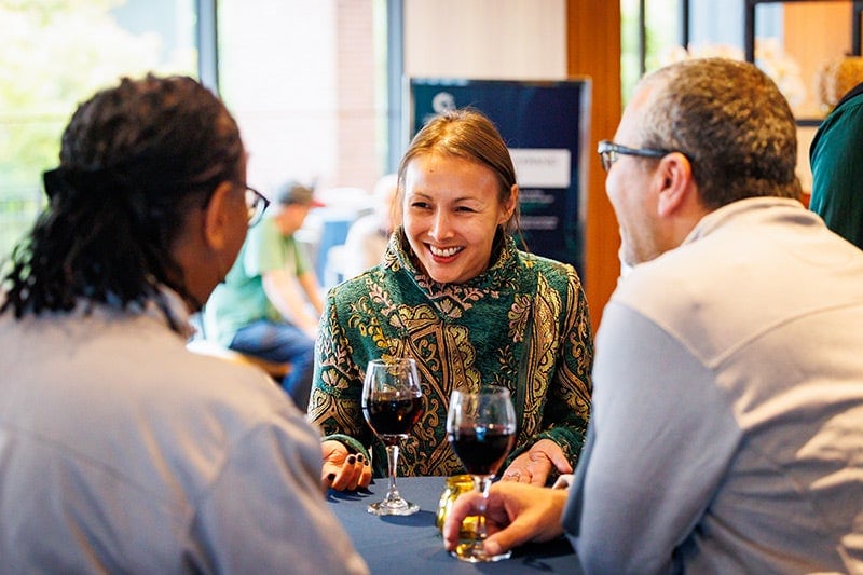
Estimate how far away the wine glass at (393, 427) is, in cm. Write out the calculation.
Edge pixels: (393, 358), (393, 516)
Real size ≈ 27.4 cm
Size in pixels = 516 - 358 = 158 px
Focal length ≈ 1160 px
Depth = focal length × real size / size in pixels = 1160 × 27.4 / 158 = 201.2 cm
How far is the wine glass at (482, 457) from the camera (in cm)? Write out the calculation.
Edge pixels: (481, 387), (481, 561)
Real size ≈ 26.5 cm
Size in pixels = 561 - 387 = 174 px
Depth = focal length × real size / size in pixels = 1160 × 26.5 / 174 = 176.7 cm
